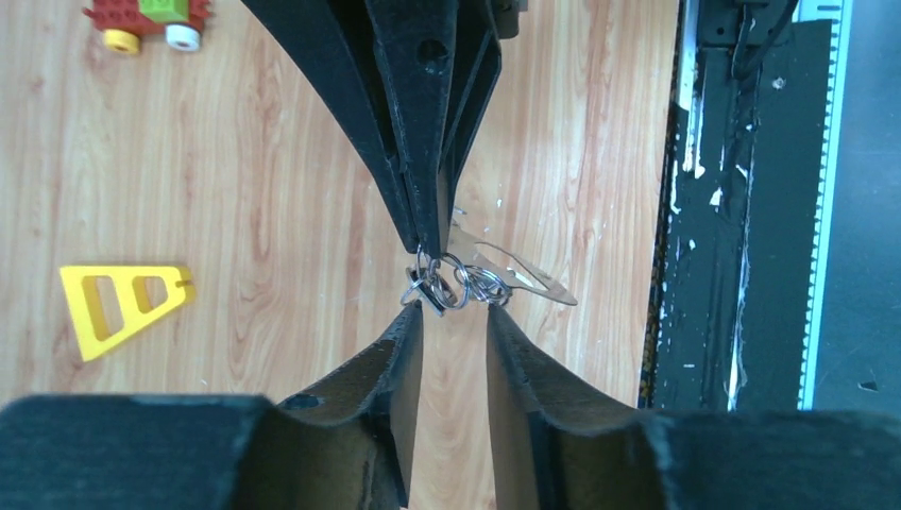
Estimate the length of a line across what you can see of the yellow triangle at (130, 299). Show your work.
Physical size: about 12.5 cm
Endpoints: (71, 315), (192, 283)
Apparent size = sqrt((192 - 71)^2 + (315 - 283)^2) = 125 px
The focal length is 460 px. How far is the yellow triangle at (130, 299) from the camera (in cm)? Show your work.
Depth = focal length * physical size / apparent size = 460 * 12.5 / 125 = 46.0 cm
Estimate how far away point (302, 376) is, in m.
0.438
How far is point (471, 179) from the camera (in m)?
0.416
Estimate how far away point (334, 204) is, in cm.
43.1
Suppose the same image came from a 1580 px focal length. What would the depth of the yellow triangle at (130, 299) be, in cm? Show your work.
Depth = focal length * physical size / apparent size = 1580 * 12.5 / 125 = 158.0 cm
